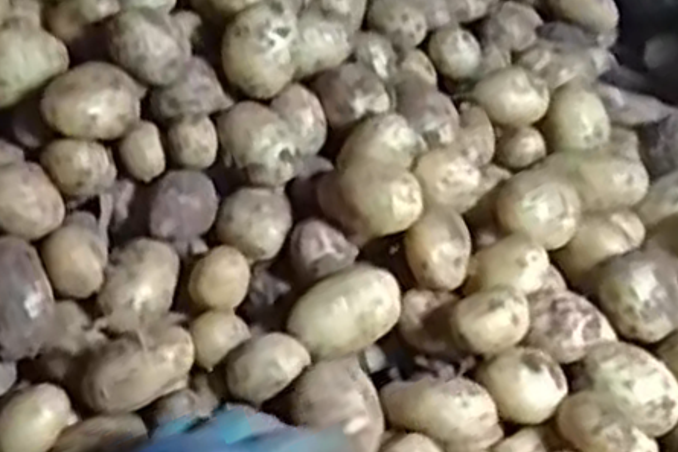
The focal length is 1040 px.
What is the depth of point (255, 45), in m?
0.658
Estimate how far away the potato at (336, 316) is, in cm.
61.3
